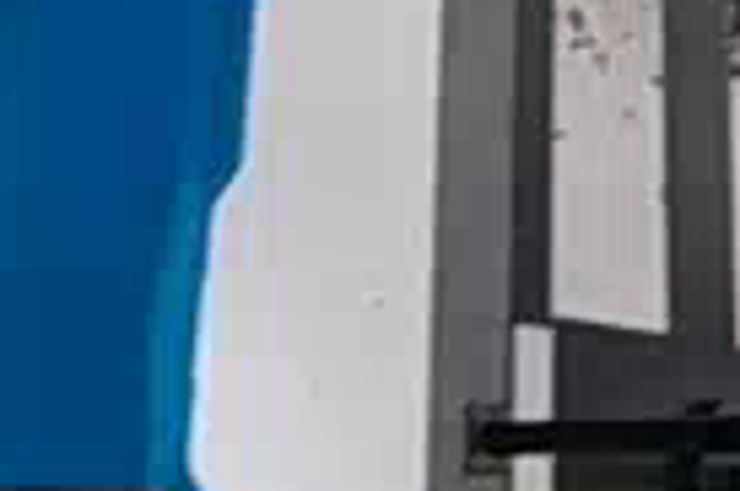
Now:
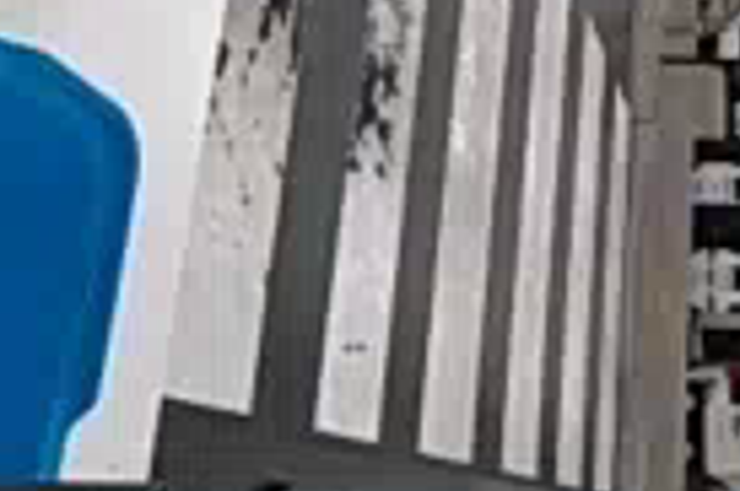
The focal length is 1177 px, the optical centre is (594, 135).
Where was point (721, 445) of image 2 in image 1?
out of view
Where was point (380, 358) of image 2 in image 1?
out of view
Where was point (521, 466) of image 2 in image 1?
out of view
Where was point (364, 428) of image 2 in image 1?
out of view
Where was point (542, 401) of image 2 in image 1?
out of view
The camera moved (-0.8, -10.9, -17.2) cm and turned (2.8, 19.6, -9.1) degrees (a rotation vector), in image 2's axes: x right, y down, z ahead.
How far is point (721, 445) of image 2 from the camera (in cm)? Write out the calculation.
Match in image 1: out of view, so can't triangulate
Depth ≈ 752.2 cm
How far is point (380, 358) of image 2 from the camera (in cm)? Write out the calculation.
Match in image 1: out of view, so can't triangulate
Depth ≈ 301.8 cm
